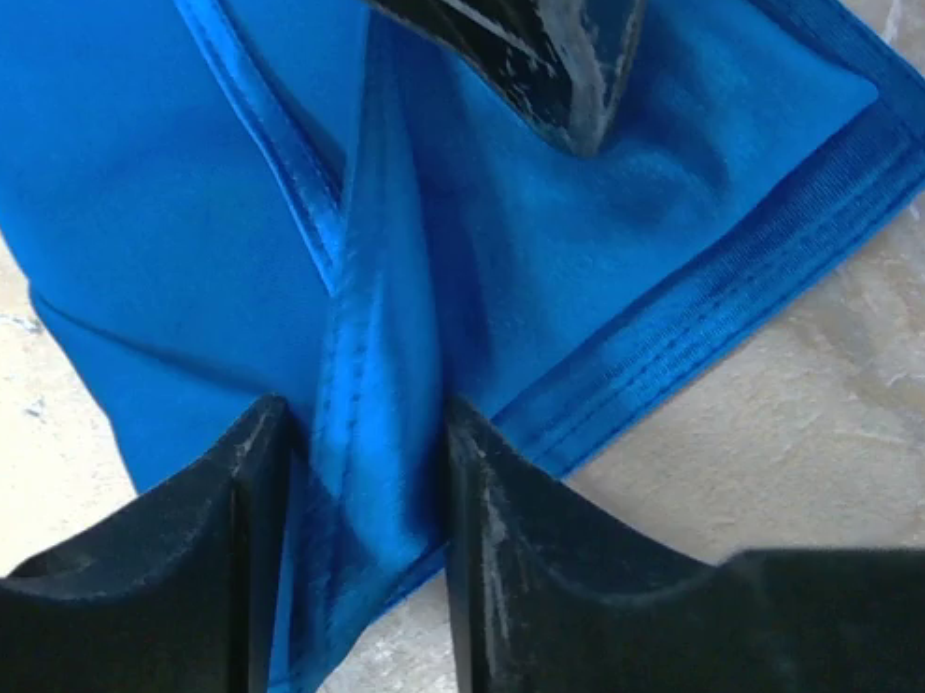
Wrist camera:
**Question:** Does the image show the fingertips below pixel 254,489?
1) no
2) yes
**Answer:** 1) no

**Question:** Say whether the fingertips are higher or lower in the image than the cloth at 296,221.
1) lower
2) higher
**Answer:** 1) lower

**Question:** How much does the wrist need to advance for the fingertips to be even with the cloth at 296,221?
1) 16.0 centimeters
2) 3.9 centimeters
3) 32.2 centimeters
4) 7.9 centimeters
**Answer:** 2) 3.9 centimeters

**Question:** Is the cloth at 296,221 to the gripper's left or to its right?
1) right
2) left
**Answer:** 2) left

